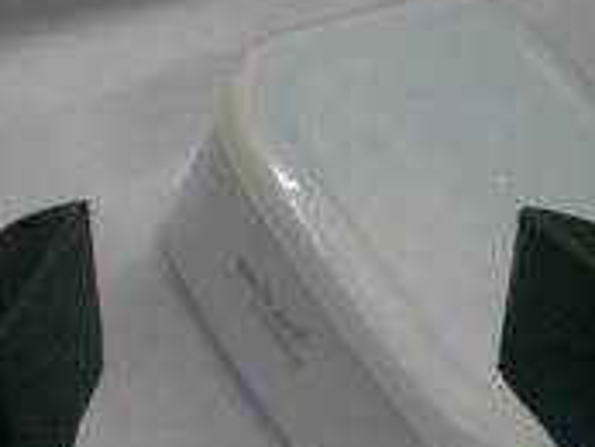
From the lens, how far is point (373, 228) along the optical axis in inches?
6.35

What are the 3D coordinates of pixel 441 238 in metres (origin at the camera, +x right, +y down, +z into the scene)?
(0.032, 0.004, 0.169)

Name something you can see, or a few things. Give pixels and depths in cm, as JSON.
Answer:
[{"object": "box", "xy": [438, 228], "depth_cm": 17.0}]

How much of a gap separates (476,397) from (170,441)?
7.8 cm

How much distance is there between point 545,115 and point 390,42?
0.049 m

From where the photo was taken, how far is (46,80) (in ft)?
0.740

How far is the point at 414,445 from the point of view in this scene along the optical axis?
158 millimetres

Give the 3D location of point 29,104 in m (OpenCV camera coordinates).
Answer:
(-0.079, -0.035, 0.217)

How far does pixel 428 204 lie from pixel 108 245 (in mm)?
88

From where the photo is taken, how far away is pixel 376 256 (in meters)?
0.156

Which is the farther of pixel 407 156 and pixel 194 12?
pixel 194 12

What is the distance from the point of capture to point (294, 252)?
6.16 inches

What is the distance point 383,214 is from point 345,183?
1.1 centimetres

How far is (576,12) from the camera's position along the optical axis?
400 millimetres

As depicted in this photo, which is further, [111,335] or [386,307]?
[111,335]

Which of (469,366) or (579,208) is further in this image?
(579,208)

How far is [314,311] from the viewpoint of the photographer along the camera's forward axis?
162 millimetres

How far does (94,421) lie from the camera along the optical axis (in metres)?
0.176
